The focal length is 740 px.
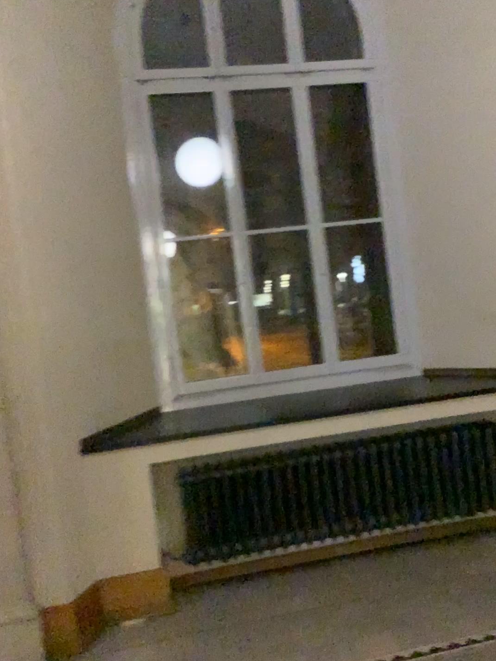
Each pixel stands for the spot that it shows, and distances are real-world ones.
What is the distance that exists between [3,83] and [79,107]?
0.79 m

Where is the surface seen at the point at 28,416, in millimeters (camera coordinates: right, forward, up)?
(-1018, 3485, -396)

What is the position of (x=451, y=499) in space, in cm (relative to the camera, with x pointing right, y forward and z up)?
(118, 428, -98)

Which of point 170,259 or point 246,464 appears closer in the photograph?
point 246,464

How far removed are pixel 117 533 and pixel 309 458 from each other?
1.08m

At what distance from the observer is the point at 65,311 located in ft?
12.6

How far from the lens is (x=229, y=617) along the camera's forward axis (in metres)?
3.67

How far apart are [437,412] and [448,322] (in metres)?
0.97

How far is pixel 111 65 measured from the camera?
4758 millimetres

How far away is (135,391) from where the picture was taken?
4.65 meters

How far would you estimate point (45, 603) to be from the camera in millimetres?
3491

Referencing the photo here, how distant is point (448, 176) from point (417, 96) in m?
0.60

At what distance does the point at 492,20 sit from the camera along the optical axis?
4.41m

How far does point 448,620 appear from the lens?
3284 millimetres

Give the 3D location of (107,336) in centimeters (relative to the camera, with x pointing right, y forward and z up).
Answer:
(-81, 432, -3)

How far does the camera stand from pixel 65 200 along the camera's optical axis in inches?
157

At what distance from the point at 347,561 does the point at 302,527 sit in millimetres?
348

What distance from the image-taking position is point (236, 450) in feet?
12.9

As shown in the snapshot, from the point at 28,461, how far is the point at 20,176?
1.34 meters
